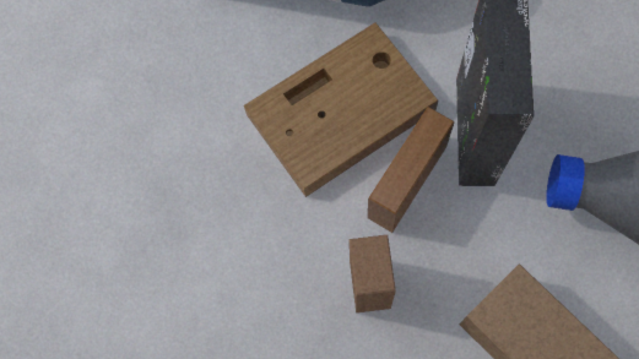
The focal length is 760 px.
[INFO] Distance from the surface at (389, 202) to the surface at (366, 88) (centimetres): 8.4cm
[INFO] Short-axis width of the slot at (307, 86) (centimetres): 1.0cm
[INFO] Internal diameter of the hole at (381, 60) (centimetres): 1.1cm
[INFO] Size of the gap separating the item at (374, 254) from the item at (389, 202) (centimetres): 1.6cm
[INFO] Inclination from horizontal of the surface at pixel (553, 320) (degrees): 0°
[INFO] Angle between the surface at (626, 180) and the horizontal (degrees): 24°
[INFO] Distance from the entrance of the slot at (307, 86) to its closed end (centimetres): 1.2cm
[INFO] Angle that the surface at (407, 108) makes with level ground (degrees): 0°
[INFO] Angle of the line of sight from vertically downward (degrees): 19°
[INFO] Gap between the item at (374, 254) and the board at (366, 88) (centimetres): 4.8cm
